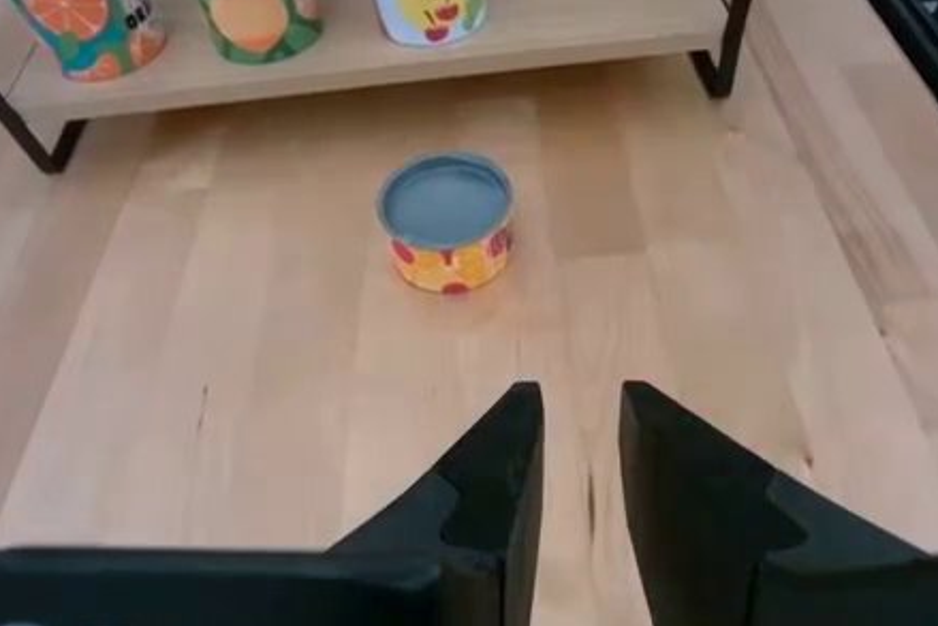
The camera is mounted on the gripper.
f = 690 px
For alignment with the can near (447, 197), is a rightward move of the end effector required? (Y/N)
N
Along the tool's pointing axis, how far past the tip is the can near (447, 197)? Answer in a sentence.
It's 242 millimetres.
